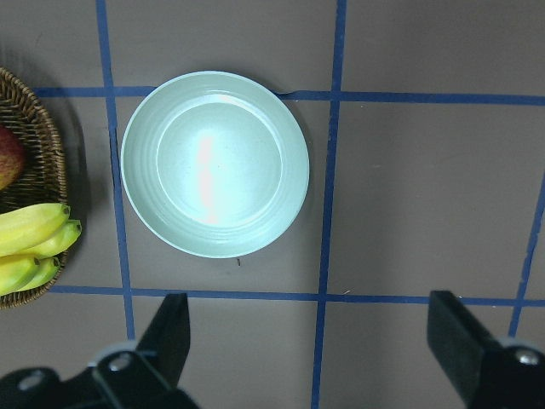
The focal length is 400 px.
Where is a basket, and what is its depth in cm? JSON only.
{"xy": [45, 145], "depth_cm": 42.4}
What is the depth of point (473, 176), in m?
0.44
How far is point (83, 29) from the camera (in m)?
0.40
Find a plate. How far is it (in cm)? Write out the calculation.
Location: (215, 164)
Edge pixels: (120, 164), (309, 164)
Apparent size = 309 − 120 = 189 px
Actual size ≈ 19.7 cm
Distance from the camera = focal length × actual size ÷ apparent size = 400 × 19.7 ÷ 189 = 41.7 cm
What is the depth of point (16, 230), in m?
0.36
